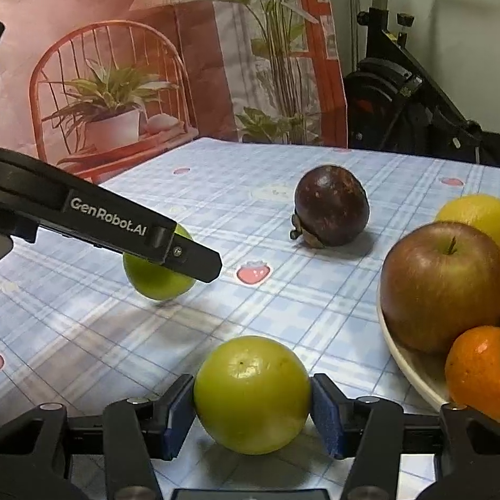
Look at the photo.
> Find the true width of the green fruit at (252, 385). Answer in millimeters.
40 mm
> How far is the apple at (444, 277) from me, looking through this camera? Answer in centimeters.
15.6 cm
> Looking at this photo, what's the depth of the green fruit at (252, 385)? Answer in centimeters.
12.1 cm
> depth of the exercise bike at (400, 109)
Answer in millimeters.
1025 mm
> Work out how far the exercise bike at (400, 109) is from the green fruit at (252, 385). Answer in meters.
1.143 m
